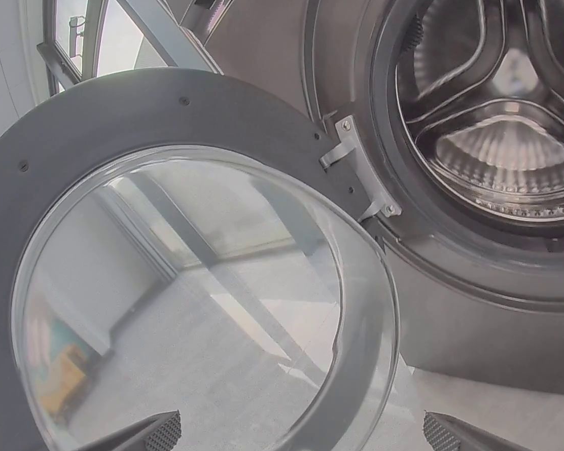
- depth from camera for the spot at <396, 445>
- 36.3 cm
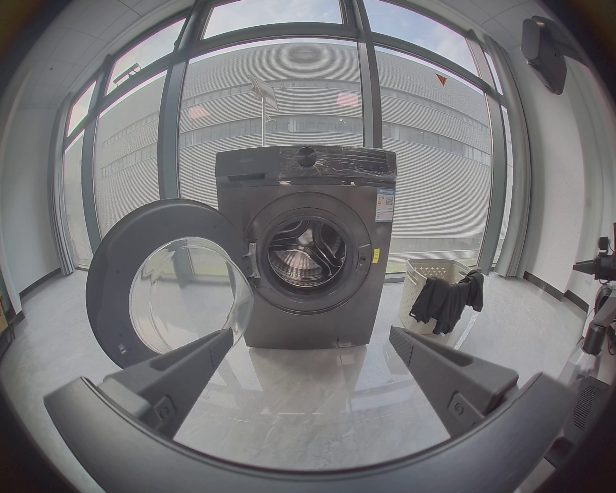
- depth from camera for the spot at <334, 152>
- 45.1 cm
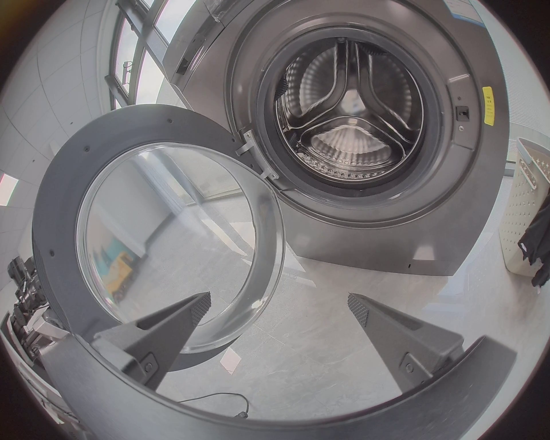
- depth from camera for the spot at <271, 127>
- 27.6 cm
